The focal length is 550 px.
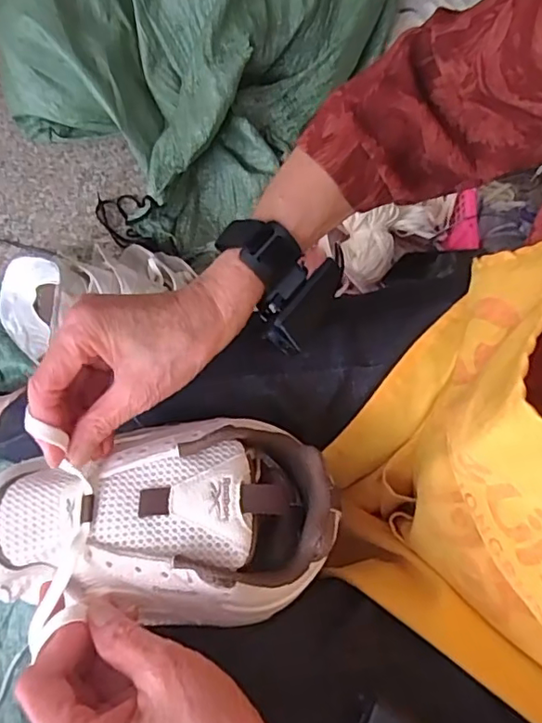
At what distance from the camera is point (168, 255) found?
2.728ft

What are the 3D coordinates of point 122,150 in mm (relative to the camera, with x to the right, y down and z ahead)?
(-272, -387, 935)

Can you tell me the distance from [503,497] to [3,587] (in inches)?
11.34

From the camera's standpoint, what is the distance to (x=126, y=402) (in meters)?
0.322

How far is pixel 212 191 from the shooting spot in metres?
0.873

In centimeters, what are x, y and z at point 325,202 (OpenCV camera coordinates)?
(3.5, -10.6, 35.1)

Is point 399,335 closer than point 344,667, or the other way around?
point 344,667

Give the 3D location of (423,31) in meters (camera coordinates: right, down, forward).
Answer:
(0.100, -0.217, 0.337)

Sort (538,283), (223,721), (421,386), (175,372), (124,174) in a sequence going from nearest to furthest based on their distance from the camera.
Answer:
(223,721) < (538,283) < (175,372) < (421,386) < (124,174)

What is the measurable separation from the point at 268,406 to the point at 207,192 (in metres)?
0.588

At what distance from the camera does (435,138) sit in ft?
1.146

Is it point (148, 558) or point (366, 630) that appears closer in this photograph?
point (148, 558)

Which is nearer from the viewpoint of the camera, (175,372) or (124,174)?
(175,372)

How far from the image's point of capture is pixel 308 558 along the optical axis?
333 mm

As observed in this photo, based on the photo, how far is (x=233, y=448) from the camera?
0.344 meters

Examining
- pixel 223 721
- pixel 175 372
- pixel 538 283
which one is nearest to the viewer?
pixel 223 721

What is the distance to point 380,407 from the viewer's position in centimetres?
41.3

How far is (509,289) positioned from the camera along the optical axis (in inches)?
12.37

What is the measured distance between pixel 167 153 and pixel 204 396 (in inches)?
22.31

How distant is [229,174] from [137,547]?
2.160 ft

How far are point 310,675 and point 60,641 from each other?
13.8cm

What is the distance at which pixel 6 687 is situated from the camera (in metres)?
0.682

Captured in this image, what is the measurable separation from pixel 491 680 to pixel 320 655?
0.293 ft
